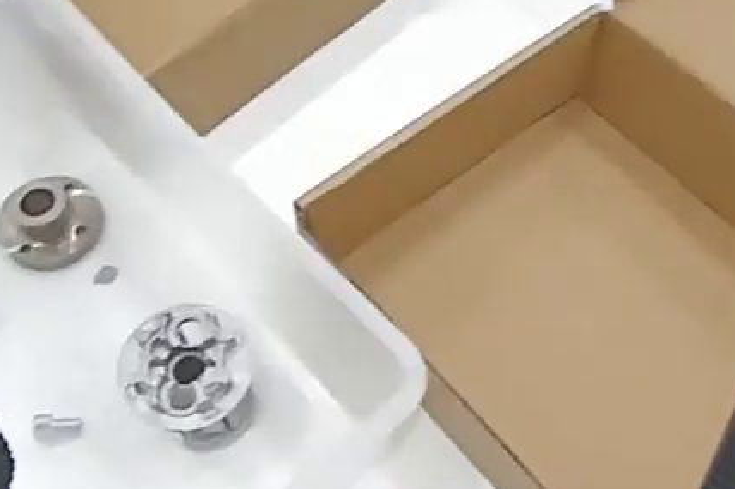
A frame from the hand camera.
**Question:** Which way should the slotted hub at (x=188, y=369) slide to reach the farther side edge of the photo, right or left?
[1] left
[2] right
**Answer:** 2

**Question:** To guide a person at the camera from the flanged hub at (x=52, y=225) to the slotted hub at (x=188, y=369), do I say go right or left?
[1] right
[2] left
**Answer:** 1

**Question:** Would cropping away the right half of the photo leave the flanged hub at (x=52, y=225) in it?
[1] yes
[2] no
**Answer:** 1

